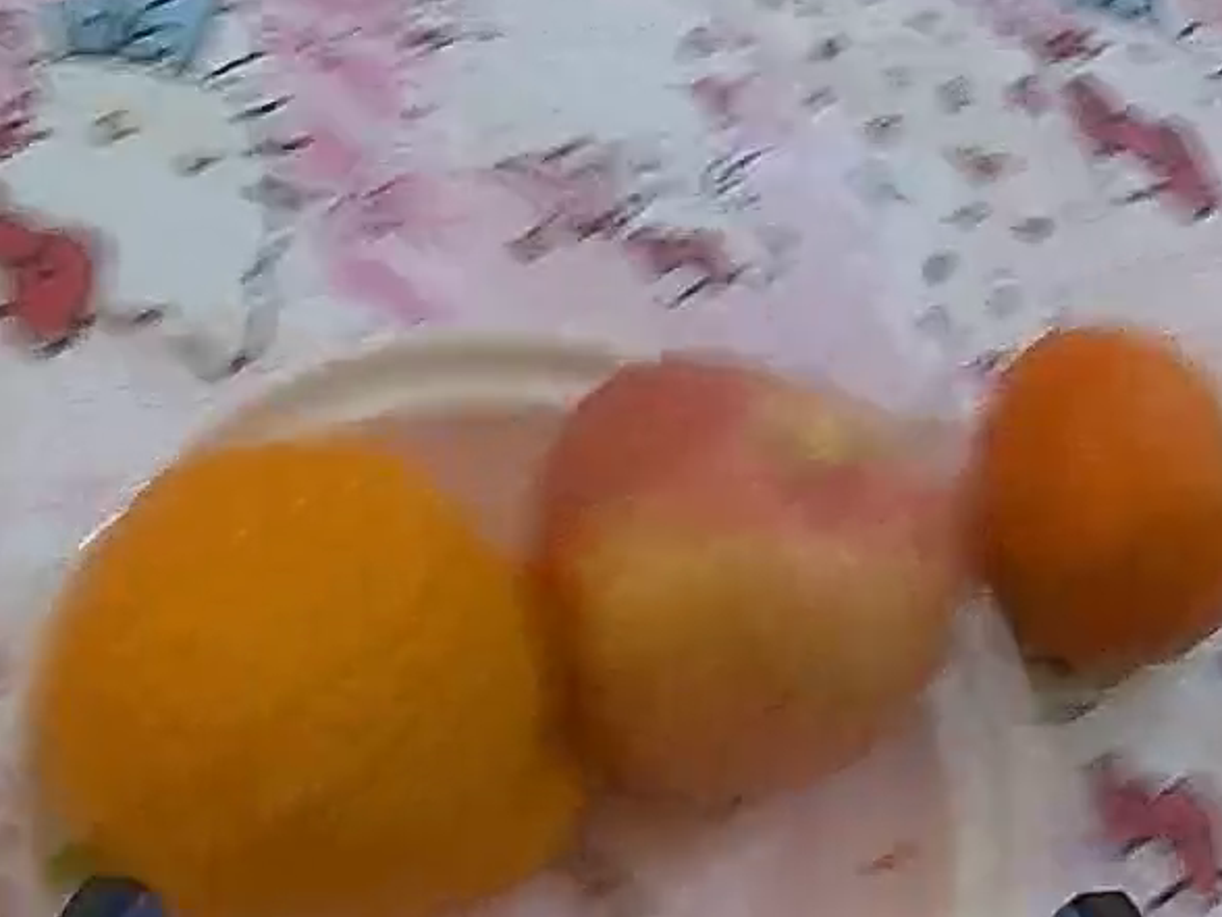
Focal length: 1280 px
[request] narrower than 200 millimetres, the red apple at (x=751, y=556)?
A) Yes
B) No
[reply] A) Yes
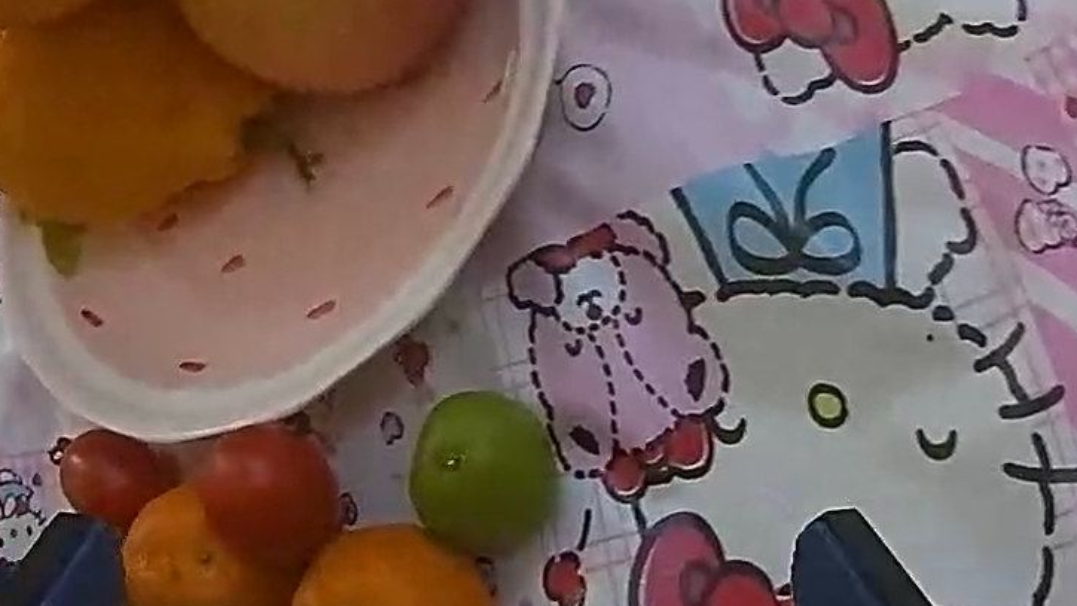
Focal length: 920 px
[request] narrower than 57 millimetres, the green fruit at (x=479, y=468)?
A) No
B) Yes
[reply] B) Yes
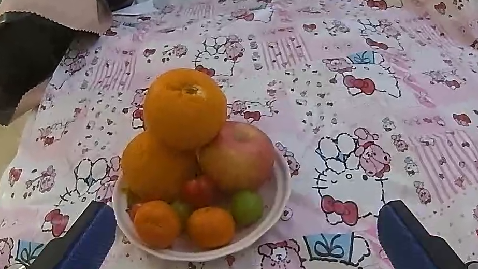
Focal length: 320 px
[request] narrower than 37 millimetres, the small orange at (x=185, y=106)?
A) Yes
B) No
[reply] B) No
